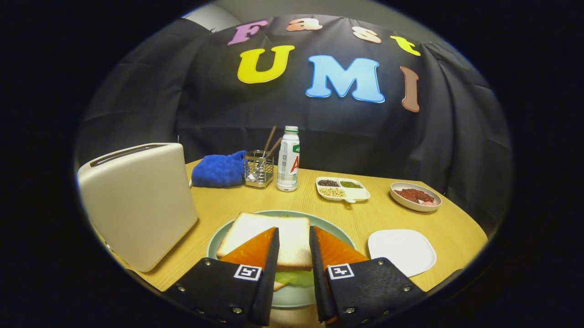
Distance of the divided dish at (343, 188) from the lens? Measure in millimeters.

about 418 mm

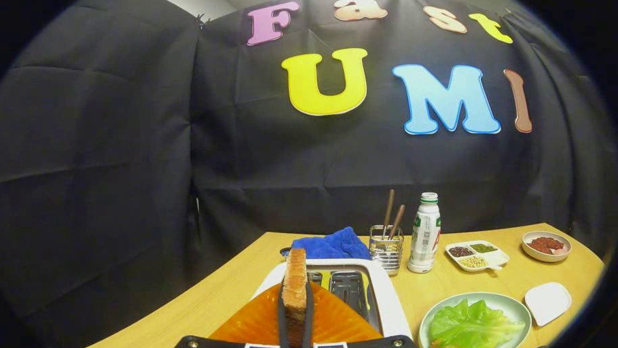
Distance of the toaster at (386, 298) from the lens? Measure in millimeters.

about 141 mm

